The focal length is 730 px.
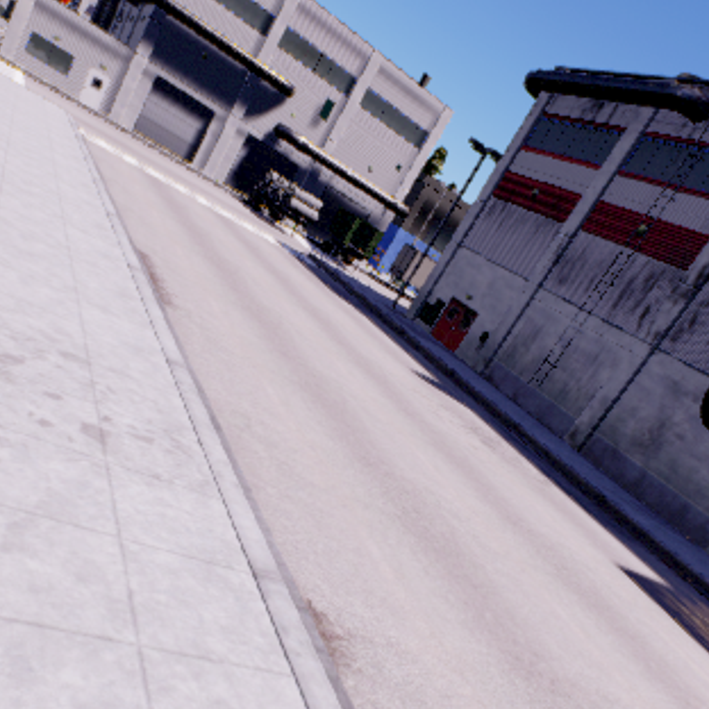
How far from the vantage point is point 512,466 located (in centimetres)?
1991

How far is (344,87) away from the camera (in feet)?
211

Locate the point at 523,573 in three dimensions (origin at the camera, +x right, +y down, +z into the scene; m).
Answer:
(2.75, 3.61, 11.55)

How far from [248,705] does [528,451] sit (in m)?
20.8

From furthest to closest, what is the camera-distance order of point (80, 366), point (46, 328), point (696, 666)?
1. point (696, 666)
2. point (46, 328)
3. point (80, 366)

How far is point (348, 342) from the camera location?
24.1m

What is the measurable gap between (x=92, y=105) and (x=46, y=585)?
59.2m

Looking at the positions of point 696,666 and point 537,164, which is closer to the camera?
point 696,666

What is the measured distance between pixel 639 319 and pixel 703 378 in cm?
430

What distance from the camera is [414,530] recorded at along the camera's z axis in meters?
10.5

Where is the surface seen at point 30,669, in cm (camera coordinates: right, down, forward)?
(-184, 178, 379)

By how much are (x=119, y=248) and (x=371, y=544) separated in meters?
9.71

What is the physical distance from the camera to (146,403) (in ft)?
28.0

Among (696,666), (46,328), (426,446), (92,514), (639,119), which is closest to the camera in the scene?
(92,514)

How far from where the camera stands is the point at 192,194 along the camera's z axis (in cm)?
4124

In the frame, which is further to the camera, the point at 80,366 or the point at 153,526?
the point at 80,366

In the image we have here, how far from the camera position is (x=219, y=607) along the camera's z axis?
5393mm

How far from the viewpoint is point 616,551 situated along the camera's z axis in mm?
17387

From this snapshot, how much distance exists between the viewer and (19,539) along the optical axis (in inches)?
190

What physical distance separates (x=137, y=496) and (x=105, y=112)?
57613 mm

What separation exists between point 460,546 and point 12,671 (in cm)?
822

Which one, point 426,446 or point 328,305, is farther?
point 328,305

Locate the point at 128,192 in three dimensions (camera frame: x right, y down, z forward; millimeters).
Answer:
(-8225, -5615, 27334)
